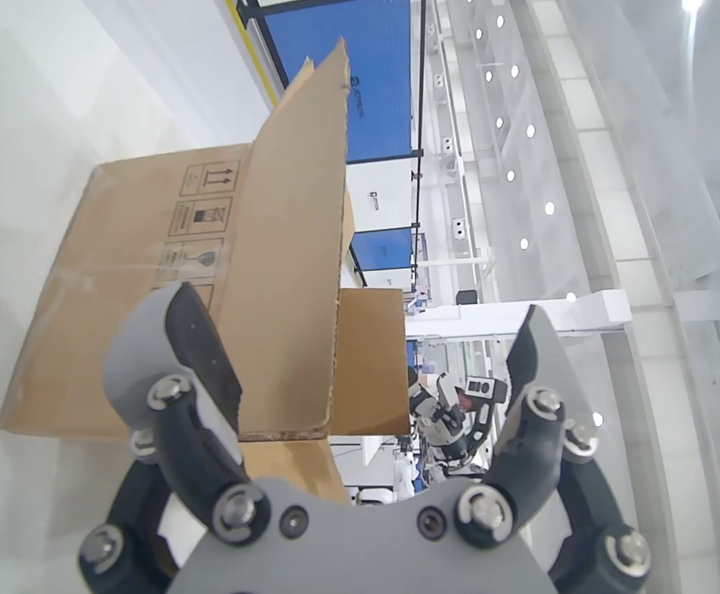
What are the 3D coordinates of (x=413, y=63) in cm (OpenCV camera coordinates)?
(38.5, -171.1, 232.1)

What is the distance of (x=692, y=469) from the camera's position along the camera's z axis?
3.573 metres

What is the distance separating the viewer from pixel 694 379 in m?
3.656

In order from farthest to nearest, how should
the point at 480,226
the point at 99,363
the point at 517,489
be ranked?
the point at 480,226 → the point at 99,363 → the point at 517,489

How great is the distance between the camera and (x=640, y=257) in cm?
398.3

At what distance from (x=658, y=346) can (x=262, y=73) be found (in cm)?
517.5

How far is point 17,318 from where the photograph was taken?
22.8 cm

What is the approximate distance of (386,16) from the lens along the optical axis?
190.8 centimetres

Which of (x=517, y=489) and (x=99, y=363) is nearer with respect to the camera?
(x=517, y=489)

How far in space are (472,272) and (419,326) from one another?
1540 millimetres

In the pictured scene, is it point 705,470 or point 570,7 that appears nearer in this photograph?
point 705,470

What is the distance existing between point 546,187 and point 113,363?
6295 millimetres

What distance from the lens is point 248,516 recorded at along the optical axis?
57 mm

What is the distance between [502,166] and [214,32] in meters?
6.086

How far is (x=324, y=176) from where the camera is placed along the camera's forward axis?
188 millimetres

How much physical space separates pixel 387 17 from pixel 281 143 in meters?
2.325

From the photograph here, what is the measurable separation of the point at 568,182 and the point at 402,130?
3531mm

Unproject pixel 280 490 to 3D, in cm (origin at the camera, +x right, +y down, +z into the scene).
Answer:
(-1.6, 3.8, 6.4)

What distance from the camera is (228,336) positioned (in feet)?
0.624

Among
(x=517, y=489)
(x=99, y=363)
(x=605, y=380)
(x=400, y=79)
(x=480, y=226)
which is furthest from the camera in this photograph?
(x=480, y=226)

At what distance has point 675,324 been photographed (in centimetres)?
387.7

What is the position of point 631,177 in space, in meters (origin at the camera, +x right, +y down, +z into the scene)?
(3.576, -1.581, 4.101)

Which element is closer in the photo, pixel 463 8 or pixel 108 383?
pixel 108 383
